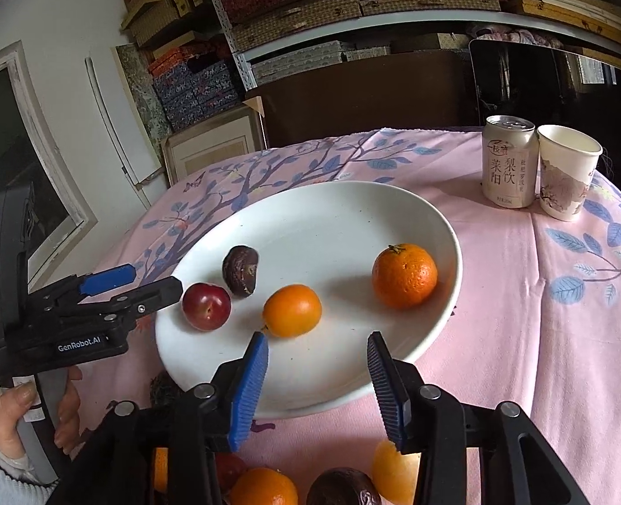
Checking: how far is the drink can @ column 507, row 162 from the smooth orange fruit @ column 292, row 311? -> ~0.243 meters
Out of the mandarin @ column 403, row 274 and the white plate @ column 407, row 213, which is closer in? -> the mandarin
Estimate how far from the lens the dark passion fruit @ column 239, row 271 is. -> ~0.224 meters
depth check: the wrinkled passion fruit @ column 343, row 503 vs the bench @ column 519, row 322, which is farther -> the bench
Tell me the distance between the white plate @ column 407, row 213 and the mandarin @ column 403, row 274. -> ~0.100 meters
